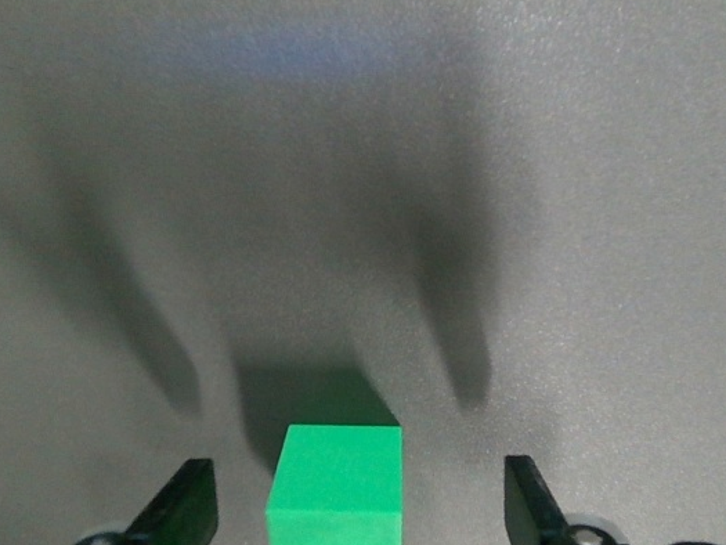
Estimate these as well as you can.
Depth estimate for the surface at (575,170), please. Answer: Approx. 12.9 cm
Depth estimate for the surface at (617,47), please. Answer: Approx. 11.8 cm
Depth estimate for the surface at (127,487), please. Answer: Approx. 17.8 cm
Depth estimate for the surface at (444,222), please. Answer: Approx. 13.7 cm
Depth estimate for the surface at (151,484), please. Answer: Approx. 17.7 cm
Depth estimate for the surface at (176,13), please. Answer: Approx. 12.2 cm
